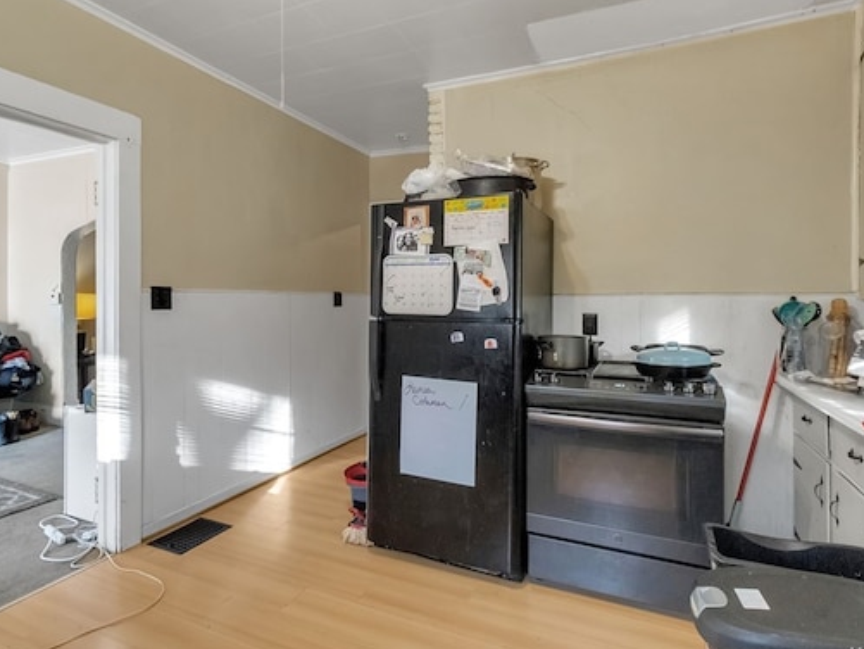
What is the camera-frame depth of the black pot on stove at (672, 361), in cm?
209.4
